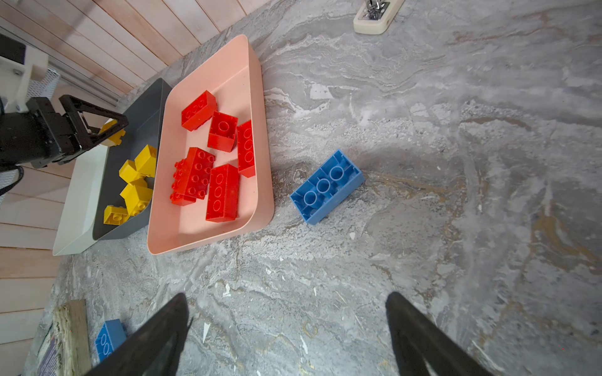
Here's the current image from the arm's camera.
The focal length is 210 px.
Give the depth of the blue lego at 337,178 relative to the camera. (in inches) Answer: About 7.7 inches.
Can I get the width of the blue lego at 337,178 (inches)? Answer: Best guess: 1.4 inches.
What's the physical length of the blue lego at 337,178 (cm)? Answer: 6.4 centimetres or so.
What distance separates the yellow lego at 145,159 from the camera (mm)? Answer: 364 millimetres from the camera.
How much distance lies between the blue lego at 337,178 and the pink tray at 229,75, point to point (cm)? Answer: Best guess: 27.1 centimetres.
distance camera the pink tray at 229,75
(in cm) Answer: 35.4 centimetres or so.
